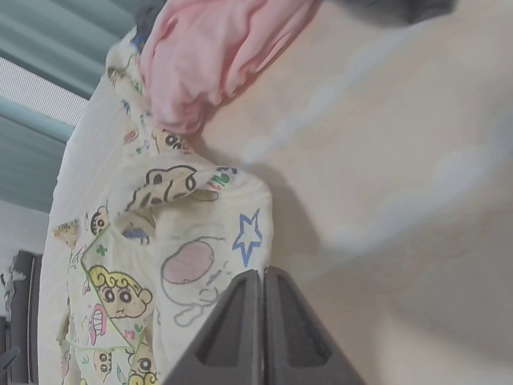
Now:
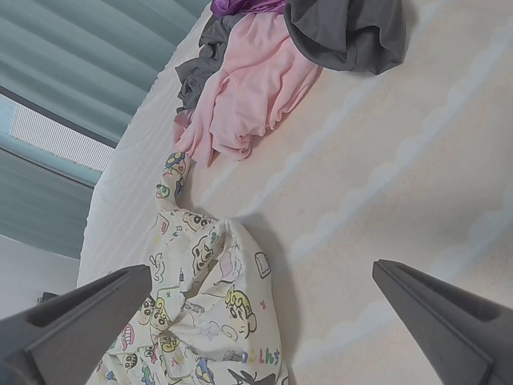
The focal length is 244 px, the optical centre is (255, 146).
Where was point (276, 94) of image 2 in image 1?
[239, 43]
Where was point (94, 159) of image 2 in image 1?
[71, 112]
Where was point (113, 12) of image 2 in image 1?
out of view
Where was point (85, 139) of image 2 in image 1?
[62, 91]
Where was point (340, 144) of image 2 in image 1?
[333, 137]
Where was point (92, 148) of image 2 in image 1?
[72, 102]
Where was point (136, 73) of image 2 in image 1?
[117, 22]
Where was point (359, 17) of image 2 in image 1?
out of view
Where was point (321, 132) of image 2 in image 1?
[304, 111]
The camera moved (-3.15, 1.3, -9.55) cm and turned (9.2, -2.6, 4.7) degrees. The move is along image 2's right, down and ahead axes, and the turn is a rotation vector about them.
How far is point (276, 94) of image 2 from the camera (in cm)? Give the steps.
In image 1: (239, 43)
Lens distortion: small
Corrected for the turn = (239, 43) rotated by (-9.2, 2.6, -4.7) degrees = (244, 88)
Shift in x = 244 - 276 = -32 px
Pixels from centre = 244 - 255 = -11 px
Depth = (focal length * move right - pixels from centre * move ahead) / shift = (244 * (-3.15) - (-11) * (-9.55)) / (-32) = (-768.6 - 105.05) / (-32) = -873.65 / (-32) = 27.3 cm
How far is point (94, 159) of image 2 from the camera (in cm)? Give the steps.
In image 1: (71, 112)
Lens distortion: too large to triangulate
Depth ~ 172.3 cm
